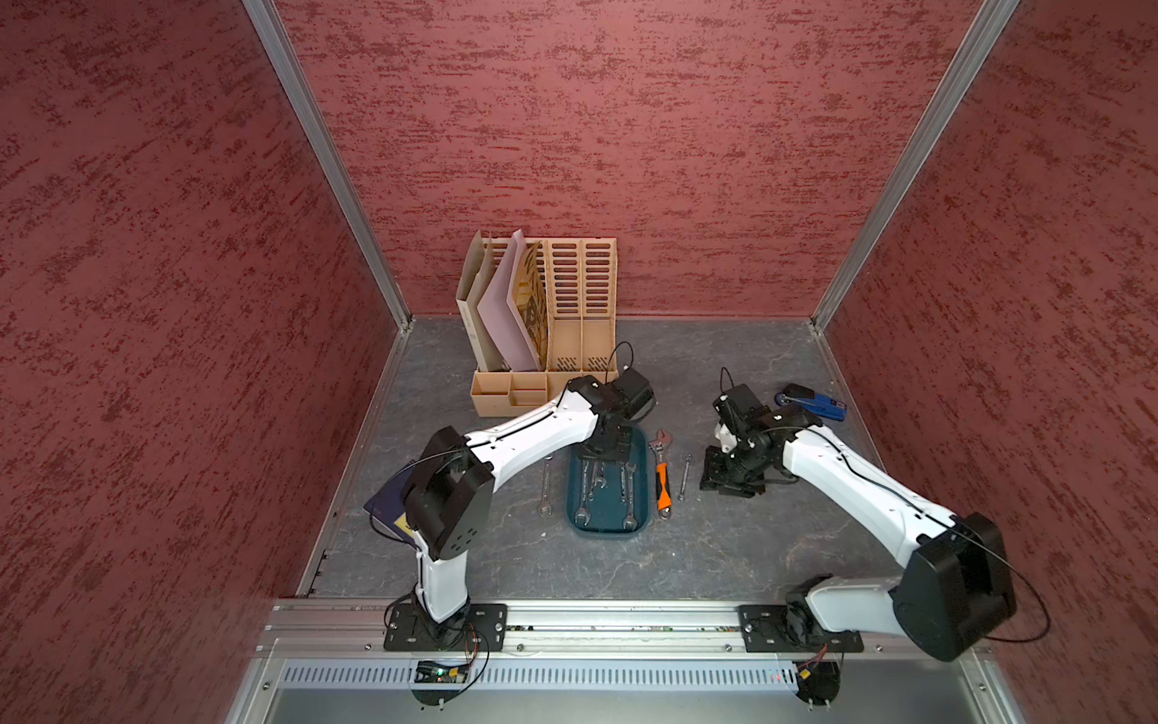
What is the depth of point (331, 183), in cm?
92.7
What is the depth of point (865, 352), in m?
1.084
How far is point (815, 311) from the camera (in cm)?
125.6
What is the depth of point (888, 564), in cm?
82.9
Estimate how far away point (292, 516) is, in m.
0.815
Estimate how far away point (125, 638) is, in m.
0.526
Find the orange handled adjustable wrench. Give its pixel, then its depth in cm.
(665, 499), 89.7 cm
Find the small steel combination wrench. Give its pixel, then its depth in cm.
(681, 497), 90.6 cm
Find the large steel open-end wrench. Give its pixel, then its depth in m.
(545, 502), 0.899 m
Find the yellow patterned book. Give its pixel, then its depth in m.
(534, 273), 1.043 m
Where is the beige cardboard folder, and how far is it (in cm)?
(480, 266), 89.8 cm
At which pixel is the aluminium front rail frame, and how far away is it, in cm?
(561, 663), 73.3 cm
